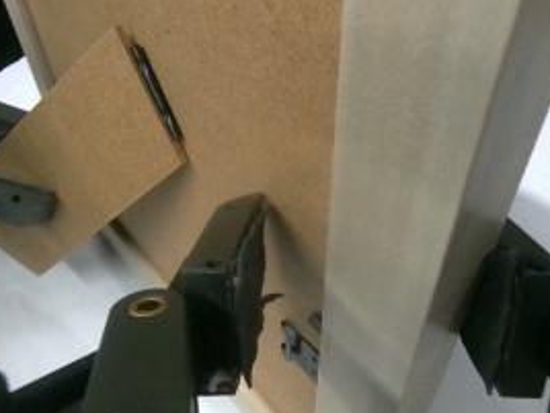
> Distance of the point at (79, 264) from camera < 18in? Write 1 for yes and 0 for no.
1
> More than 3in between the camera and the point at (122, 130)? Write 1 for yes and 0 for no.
1
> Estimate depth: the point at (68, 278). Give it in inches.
about 10.9in
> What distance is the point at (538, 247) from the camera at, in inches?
about 3.0in
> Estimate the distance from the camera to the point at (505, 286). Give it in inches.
about 2.8in
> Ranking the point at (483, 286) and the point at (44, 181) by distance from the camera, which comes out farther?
the point at (44, 181)
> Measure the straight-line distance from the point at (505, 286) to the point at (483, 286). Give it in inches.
about 0.3in
